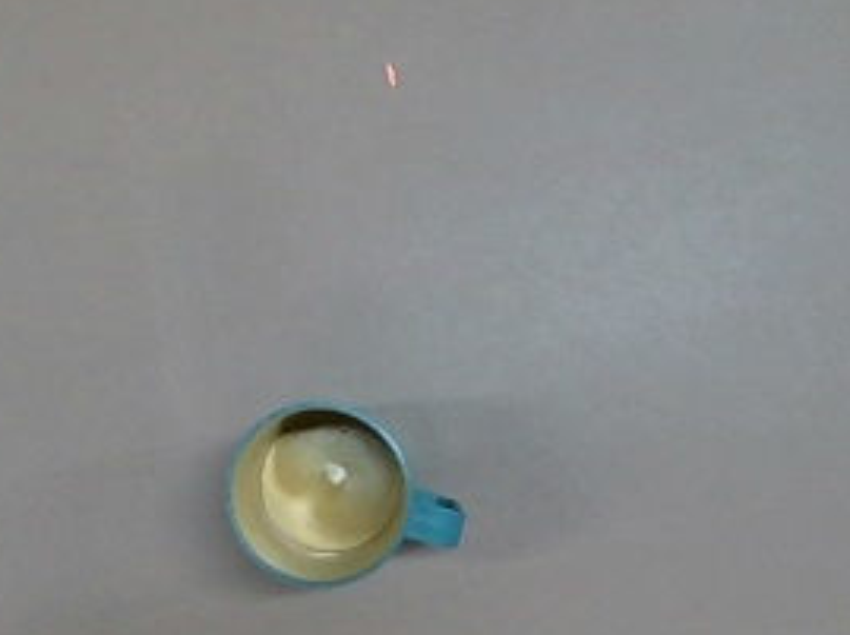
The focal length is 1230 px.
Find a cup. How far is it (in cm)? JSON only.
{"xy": [330, 494], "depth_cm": 62.1}
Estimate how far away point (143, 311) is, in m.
0.622
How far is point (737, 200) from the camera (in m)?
0.603
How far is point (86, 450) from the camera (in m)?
0.629
